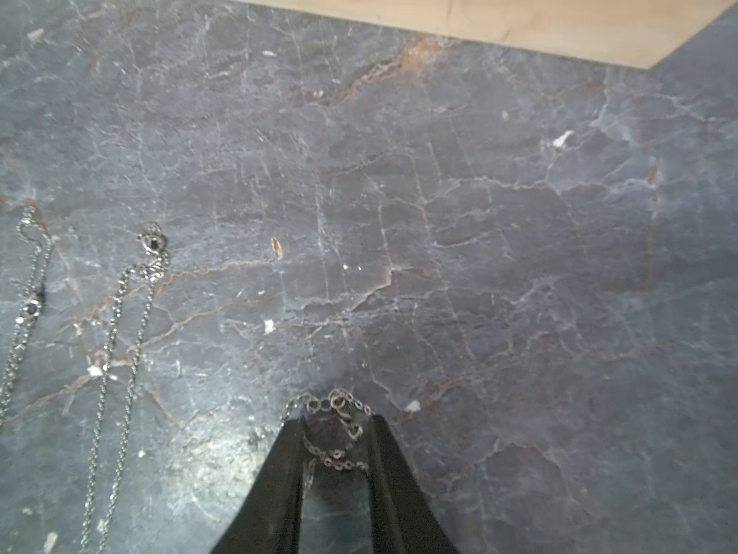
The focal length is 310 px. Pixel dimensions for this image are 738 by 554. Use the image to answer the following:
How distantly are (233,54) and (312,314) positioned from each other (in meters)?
0.09

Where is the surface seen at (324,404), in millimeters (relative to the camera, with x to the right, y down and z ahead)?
(-15, 39, 103)

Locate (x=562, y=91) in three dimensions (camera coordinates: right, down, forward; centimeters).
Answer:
(6.4, -5.8, 11.1)

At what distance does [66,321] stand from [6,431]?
42 millimetres

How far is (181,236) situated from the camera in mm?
104

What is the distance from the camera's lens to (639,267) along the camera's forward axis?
0.11 m

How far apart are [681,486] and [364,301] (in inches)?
4.21

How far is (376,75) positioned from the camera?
0.11 meters

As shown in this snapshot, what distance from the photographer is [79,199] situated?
104 millimetres

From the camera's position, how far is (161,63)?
10.7 cm

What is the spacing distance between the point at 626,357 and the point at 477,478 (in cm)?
5.8

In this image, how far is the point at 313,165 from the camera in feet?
0.35

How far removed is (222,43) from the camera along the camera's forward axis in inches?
4.26

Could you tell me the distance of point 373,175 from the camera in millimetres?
107
